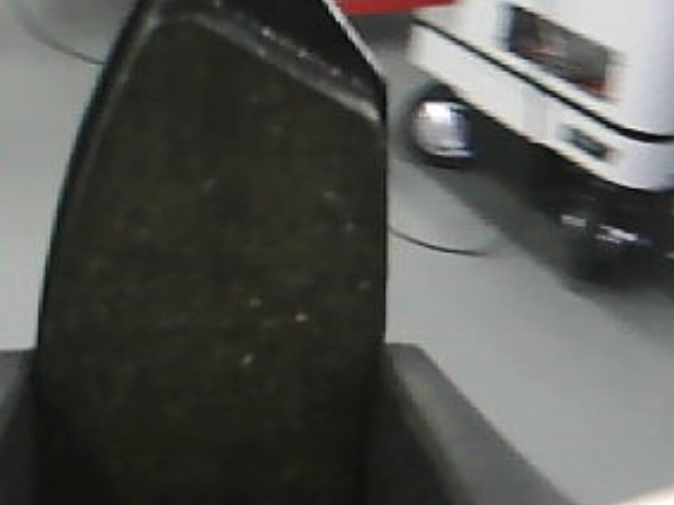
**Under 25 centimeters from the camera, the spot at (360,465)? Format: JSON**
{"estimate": true}

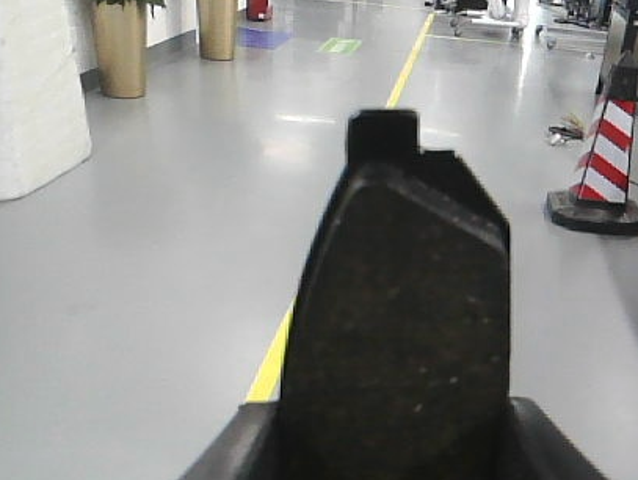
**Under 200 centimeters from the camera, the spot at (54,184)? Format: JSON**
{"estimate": false}

